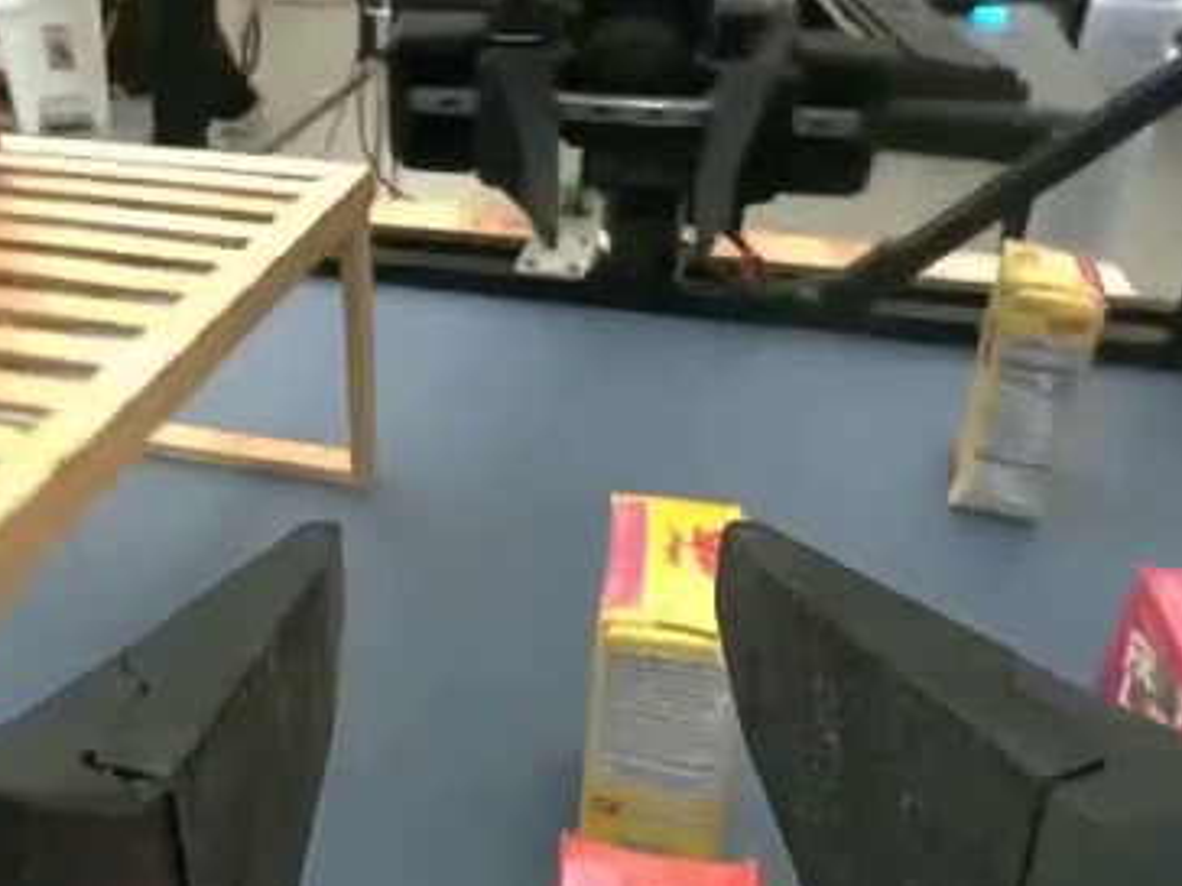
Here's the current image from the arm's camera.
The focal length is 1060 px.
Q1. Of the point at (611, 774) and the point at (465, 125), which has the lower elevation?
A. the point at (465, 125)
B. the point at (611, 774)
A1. B

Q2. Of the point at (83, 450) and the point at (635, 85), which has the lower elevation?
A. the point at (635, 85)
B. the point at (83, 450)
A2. B

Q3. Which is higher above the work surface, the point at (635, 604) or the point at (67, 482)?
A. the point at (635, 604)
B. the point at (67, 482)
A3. B

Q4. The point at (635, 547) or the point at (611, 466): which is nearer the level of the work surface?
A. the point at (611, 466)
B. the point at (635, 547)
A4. A

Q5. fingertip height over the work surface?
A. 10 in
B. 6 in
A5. A

